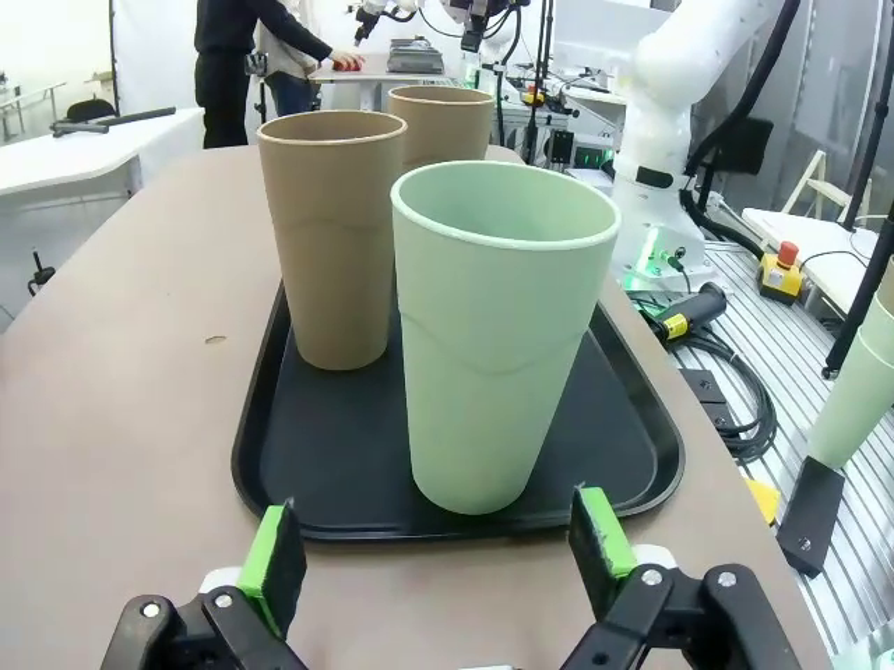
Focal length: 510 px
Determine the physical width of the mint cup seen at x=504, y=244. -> 7 centimetres
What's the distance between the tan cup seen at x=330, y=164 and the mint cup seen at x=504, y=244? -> 13 centimetres
